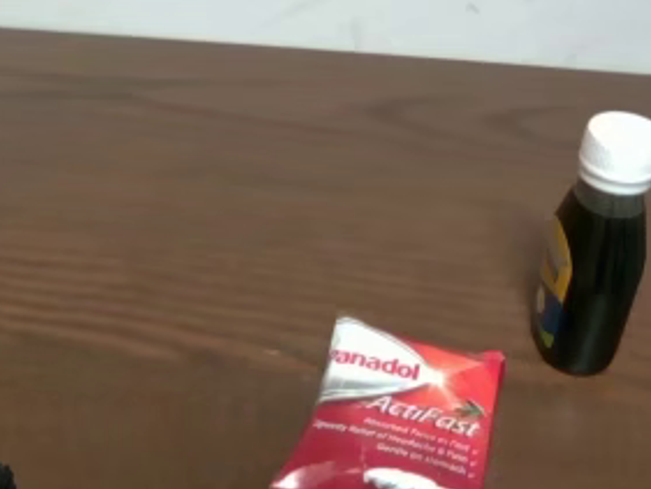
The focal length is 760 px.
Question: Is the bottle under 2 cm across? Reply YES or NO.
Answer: NO

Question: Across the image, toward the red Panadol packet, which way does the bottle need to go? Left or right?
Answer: left

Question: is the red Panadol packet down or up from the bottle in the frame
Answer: down

